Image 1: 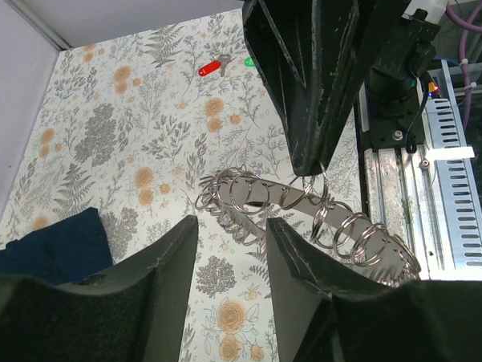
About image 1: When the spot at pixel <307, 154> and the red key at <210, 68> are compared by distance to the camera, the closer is the spot at pixel <307, 154>.
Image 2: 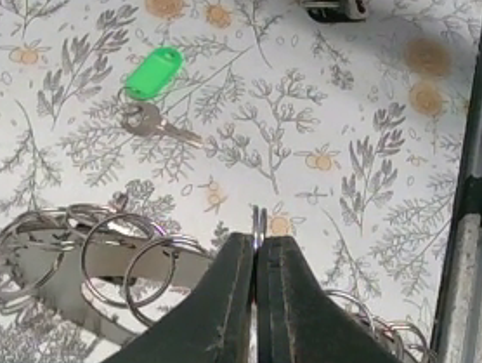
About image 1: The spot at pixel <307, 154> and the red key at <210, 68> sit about 53.2 cm from each other.
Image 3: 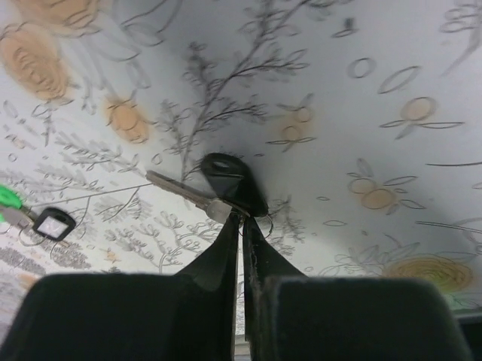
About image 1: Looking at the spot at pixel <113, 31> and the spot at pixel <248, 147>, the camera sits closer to the spot at pixel <248, 147>.
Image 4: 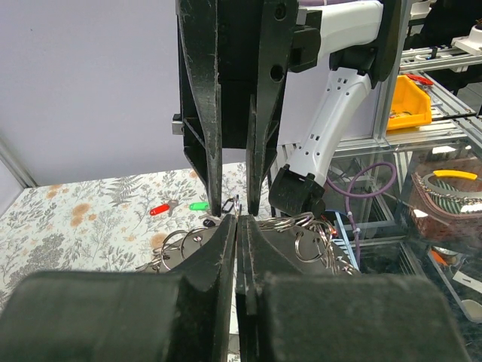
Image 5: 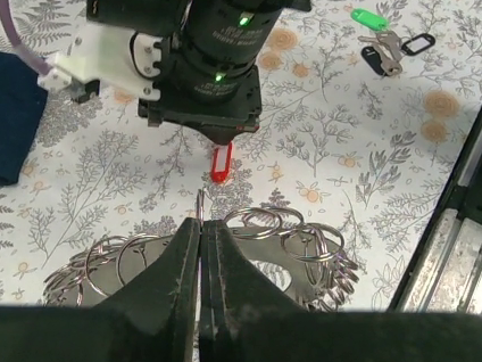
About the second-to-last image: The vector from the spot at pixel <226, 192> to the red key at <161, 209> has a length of 16.0 cm.
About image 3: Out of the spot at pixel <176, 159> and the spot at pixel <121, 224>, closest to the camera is the spot at pixel <176, 159>.
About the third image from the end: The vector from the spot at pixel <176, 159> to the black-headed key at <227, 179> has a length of 2.5 cm.
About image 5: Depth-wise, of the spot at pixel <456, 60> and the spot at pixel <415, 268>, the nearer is the spot at pixel <415, 268>.
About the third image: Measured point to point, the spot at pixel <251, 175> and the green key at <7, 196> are 17.1 cm apart.
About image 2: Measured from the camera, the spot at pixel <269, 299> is 10.5 cm away.
